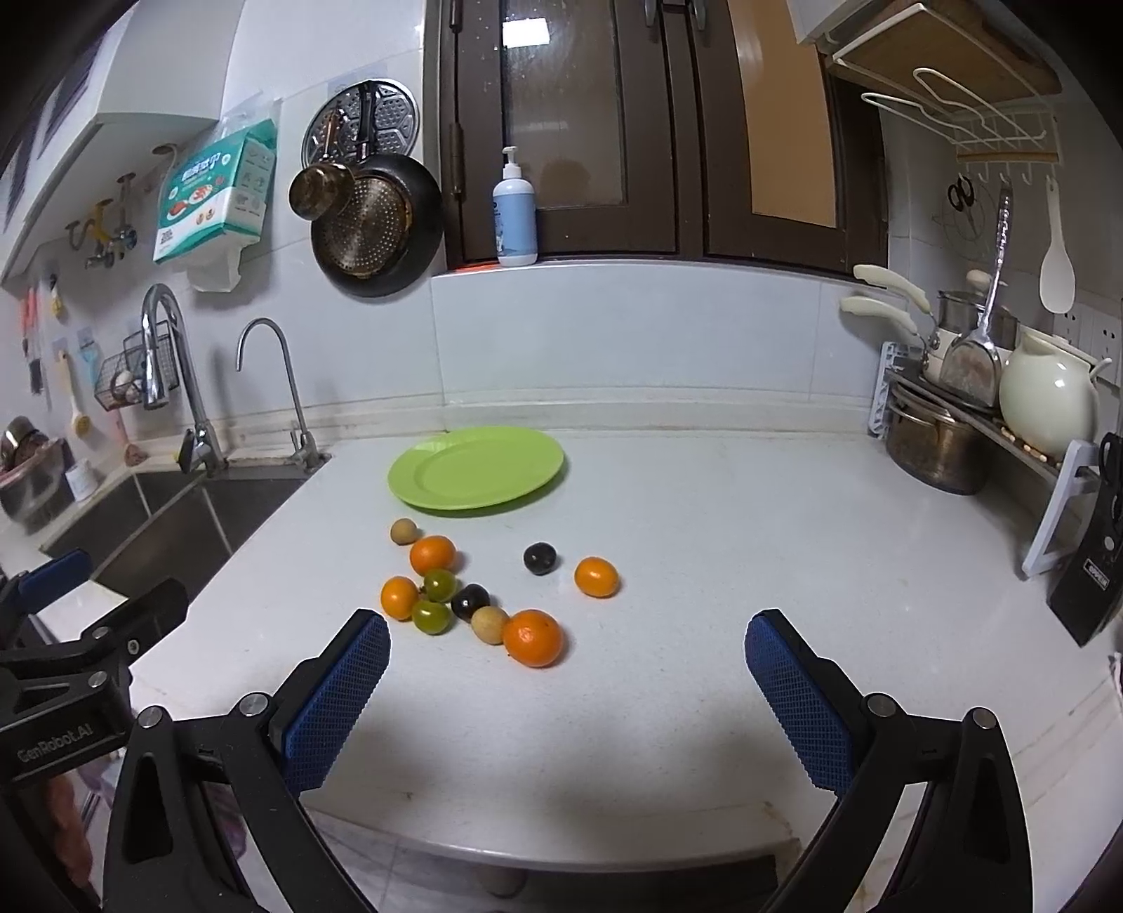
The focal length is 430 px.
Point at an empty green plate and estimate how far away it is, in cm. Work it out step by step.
Position in the image: (476, 469)
Edges: (387, 484), (565, 454)
Size in the image = √((565 - 387)² + (484 - 454)²) = 181 px
Physical size ≈ 21.9 cm
Depth = focal length × physical size / size in the image = 430 × 21.9 / 181 = 52.0 cm
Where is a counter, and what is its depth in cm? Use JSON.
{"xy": [702, 548], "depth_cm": 38.9}
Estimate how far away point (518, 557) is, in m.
0.390
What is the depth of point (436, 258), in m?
0.569
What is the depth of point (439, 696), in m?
0.257
